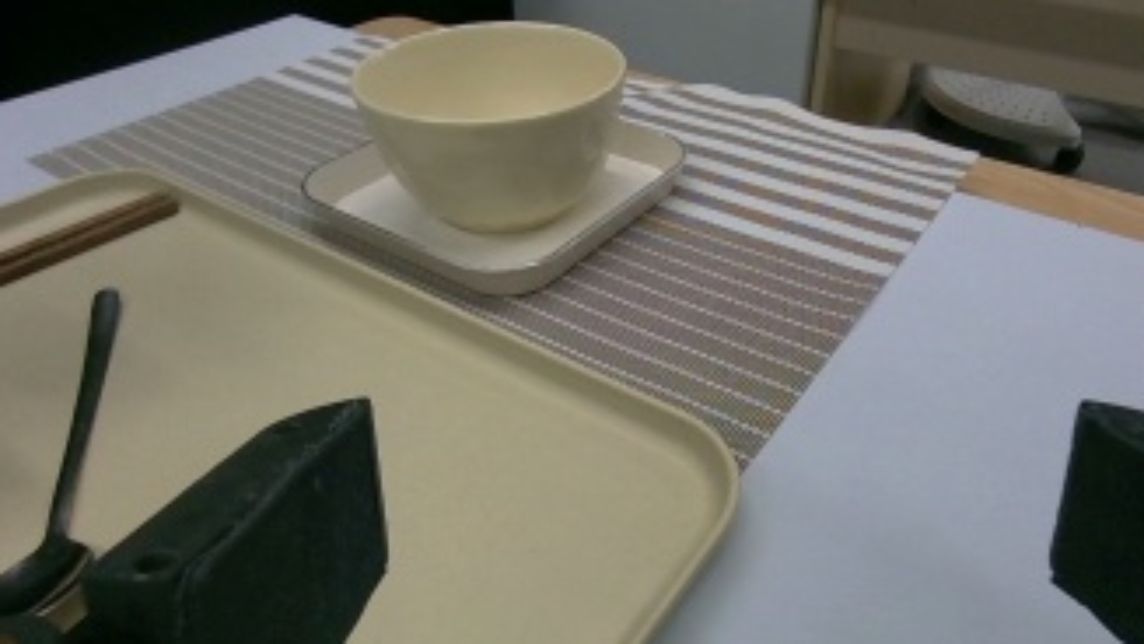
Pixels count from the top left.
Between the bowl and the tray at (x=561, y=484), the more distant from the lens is the bowl.
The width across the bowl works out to 0.10 m.
